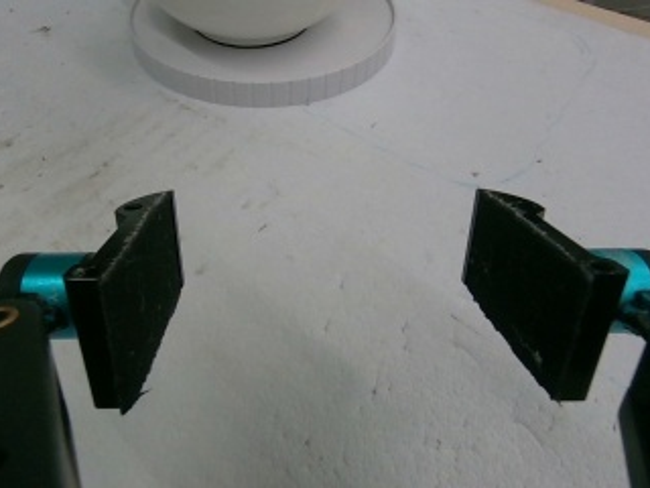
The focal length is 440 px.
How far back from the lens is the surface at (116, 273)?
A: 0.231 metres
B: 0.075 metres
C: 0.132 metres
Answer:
B
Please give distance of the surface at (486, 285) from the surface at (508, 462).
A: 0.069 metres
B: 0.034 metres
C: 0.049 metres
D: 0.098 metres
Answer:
A
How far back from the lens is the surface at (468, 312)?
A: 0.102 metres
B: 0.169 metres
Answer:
B
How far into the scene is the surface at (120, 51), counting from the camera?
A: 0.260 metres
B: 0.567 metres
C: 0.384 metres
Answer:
A
